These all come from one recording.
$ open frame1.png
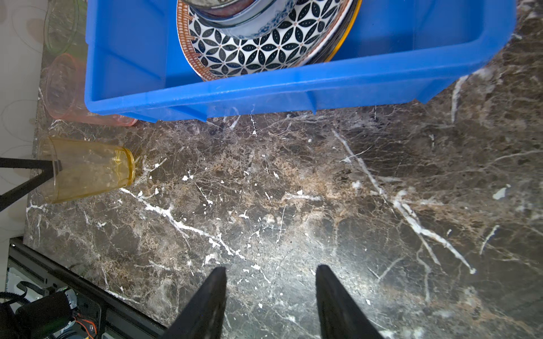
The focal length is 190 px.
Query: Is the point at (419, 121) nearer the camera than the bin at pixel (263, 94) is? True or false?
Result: false
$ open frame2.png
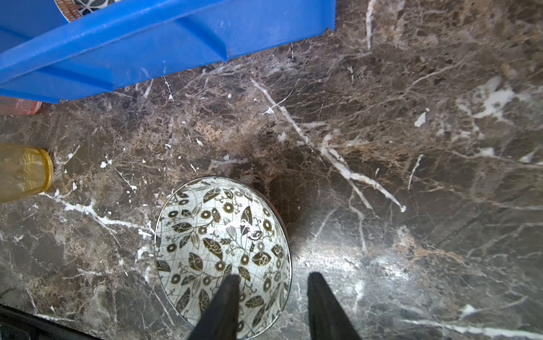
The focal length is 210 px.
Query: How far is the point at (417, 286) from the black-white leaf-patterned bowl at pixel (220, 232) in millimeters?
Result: 177 mm
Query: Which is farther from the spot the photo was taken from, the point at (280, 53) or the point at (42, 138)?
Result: the point at (42, 138)
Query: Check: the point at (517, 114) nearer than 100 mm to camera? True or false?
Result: false
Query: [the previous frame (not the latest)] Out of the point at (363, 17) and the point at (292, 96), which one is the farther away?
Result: the point at (363, 17)
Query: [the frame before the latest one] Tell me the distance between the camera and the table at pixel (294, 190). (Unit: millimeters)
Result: 228 mm
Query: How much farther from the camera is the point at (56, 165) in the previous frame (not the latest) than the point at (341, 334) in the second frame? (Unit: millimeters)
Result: 167 mm
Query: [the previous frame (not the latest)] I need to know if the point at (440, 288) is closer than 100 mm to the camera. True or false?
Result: false
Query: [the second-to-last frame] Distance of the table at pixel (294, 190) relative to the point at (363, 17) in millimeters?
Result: 189 mm
